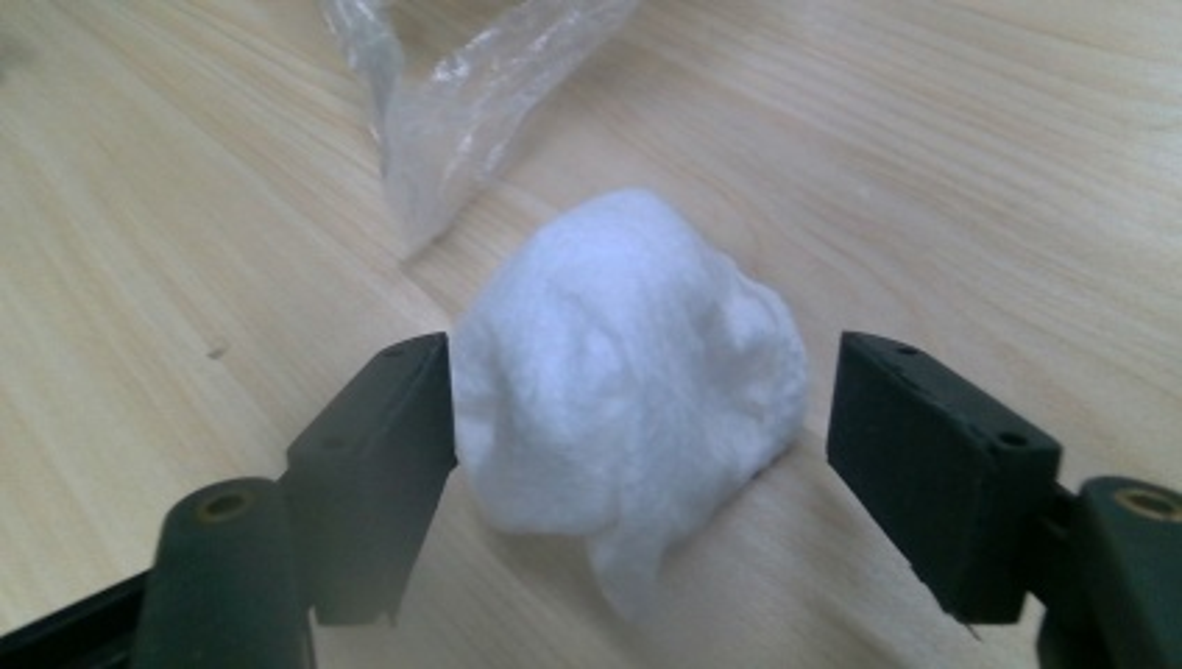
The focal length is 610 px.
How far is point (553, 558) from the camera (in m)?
0.12
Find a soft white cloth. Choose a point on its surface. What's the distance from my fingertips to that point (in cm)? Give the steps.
Where the fingertips would meet: at (637, 380), depth ≈ 11.2 cm
Soft white cloth: at (628, 352), depth ≈ 9.1 cm
Forward = object depth - fingertip depth = 9.1 - 11.2 = -2.1 cm
Right of the fingertips ≈ -0.3 cm
Down from the fingertips ≈ -0.6 cm
Distance = sqrt(forward^2 + right^2 + down^2) = sqrt((-2.1)^2 + (-0.3)^2 + (-0.6)^2) = 2.2 cm
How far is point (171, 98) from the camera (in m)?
0.20
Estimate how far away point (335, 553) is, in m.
0.07
